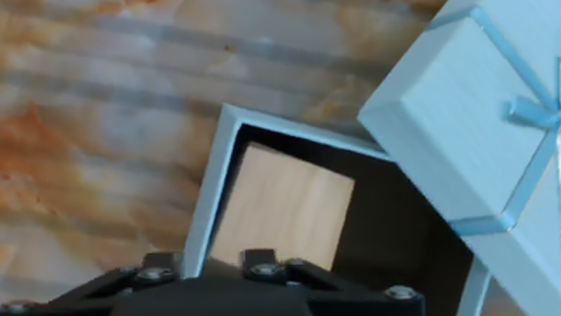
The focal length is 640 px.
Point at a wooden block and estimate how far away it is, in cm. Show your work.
Location: (286, 209)
Edges: (229, 199), (338, 236)
Size in pixels = √((338 - 229)² + (236 - 199)²) = 115 px
Physical size ≈ 5.9 cm
Depth = focal length × physical size / size in pixels = 640 × 5.9 / 115 = 32.8 cm
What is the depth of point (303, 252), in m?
0.318
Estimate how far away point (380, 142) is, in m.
0.309
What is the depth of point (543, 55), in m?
0.333
